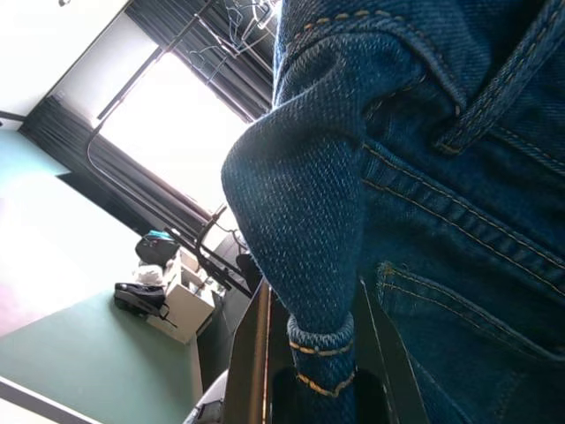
**Which one is less deep in the scene, the surface at (x=471, y=326) or the surface at (x=344, y=201)?**
The surface at (x=344, y=201).

**Check whether the distance from the camera to the surface at (x=400, y=37) is below 3 cm. True or false?**
False.

**How far into the scene is the surface at (x=276, y=113), counting from the camera?**
6.2 cm.

**Estimate the distance that separates the surface at (x=400, y=37) and the surface at (x=347, y=204).**
3.2 cm.

**Tell me how far into the scene the surface at (x=347, y=204) sits, measured from the camera.**
6.1 cm.

**Please give distance of the surface at (x=276, y=113) from the surface at (x=524, y=204).**
8.8 cm.

**Tell me the distance from the viewpoint to the surface at (x=495, y=361).**
13.4 cm.

